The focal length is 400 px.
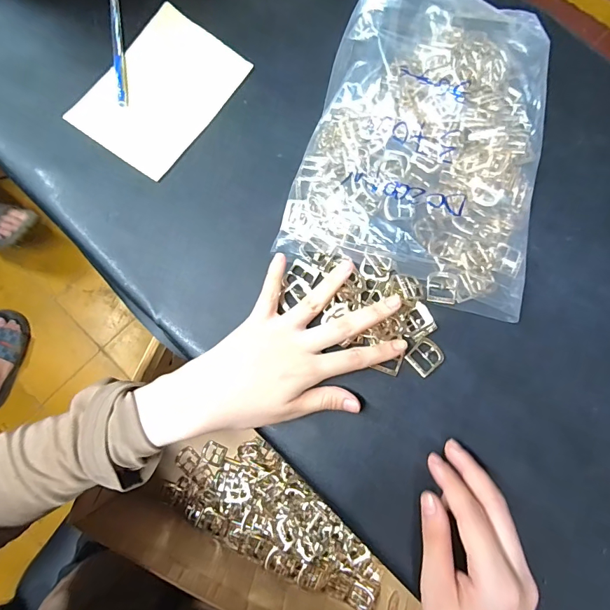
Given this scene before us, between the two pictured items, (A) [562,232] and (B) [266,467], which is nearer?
(A) [562,232]

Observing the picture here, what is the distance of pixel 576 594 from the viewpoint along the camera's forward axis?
0.952 ft

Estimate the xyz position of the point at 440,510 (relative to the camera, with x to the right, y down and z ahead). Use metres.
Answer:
(0.091, 0.138, 0.269)

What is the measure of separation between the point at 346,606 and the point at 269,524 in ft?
0.379

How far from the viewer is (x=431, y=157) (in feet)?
1.174

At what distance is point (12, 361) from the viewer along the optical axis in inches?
37.29

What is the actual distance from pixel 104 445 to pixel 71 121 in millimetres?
289

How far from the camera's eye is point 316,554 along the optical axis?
17.25 inches

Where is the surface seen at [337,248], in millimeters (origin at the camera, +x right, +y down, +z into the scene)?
(28, -48, 344)

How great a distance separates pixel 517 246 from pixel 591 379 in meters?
0.123

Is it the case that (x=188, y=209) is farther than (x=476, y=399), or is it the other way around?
(x=188, y=209)

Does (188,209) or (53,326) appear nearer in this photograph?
(188,209)

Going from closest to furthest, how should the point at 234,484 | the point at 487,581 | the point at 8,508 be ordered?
the point at 487,581 < the point at 8,508 < the point at 234,484

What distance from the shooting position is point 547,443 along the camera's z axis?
0.314 m

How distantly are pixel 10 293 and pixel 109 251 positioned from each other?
0.864 m

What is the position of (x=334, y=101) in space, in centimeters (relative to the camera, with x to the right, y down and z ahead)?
(2.7, -18.2, 35.8)

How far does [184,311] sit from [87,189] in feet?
0.473

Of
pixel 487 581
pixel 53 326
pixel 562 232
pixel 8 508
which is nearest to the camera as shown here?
pixel 487 581

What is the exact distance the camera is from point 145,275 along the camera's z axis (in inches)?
13.70

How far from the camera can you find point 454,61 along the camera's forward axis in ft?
1.234

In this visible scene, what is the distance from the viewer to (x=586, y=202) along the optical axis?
0.356 metres

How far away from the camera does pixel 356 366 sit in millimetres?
313

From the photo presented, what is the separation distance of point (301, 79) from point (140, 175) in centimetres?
17.8
